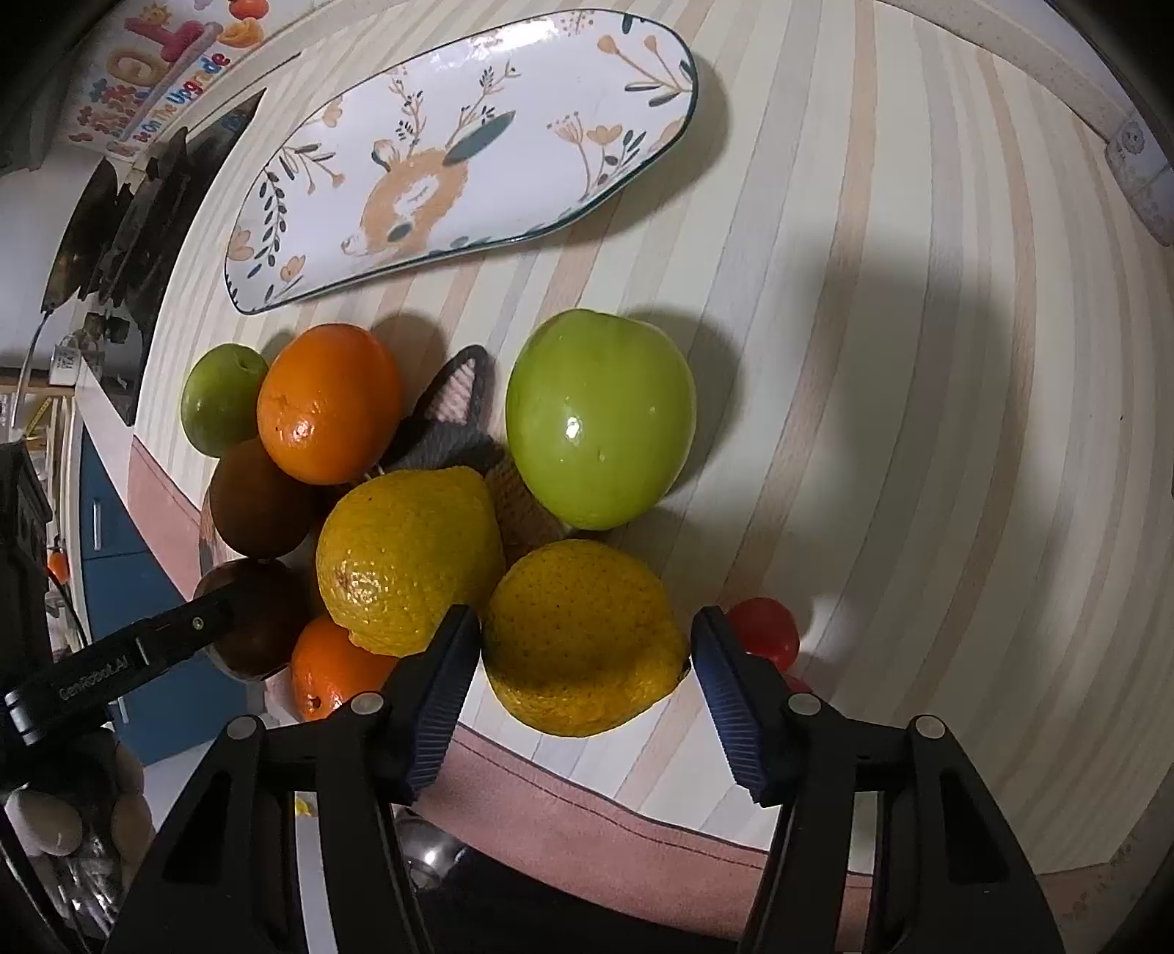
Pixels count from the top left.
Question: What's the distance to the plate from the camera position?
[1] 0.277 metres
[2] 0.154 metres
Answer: 2

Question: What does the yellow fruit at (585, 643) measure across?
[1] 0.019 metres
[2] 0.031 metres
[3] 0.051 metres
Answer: 3

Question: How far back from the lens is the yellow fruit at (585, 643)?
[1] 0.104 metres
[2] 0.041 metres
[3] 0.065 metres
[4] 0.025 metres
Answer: 1

